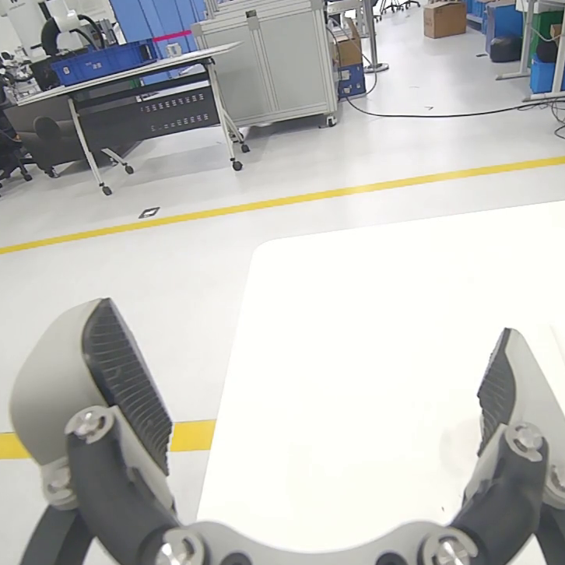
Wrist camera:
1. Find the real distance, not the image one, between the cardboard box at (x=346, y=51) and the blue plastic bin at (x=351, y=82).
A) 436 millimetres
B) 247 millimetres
B
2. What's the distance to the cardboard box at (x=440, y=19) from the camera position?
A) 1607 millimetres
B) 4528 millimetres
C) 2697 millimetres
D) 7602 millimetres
B
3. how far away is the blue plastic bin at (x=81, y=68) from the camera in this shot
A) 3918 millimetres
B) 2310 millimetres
B
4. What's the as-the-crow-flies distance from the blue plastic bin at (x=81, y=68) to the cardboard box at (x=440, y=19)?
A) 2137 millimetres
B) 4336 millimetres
B
